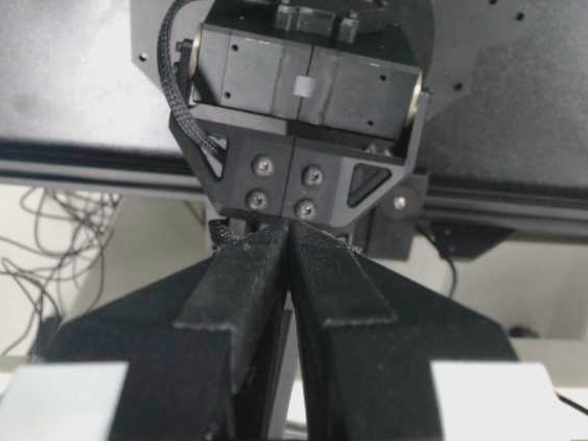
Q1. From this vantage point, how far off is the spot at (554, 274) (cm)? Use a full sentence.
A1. The spot at (554, 274) has a depth from the camera of 50.2 cm.

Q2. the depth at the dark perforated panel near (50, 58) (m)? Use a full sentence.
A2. The distance between the lens and the dark perforated panel near (50, 58) is 0.419 m.

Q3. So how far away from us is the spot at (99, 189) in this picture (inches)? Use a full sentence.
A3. The depth of the spot at (99, 189) is 18.1 in.

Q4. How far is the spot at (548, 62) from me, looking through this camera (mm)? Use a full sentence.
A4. Relative to the camera, the spot at (548, 62) sits at a depth of 418 mm.

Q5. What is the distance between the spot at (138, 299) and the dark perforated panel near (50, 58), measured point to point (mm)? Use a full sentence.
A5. The distance from the spot at (138, 299) to the dark perforated panel near (50, 58) is 371 mm.

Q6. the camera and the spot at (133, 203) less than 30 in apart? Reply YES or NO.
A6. YES

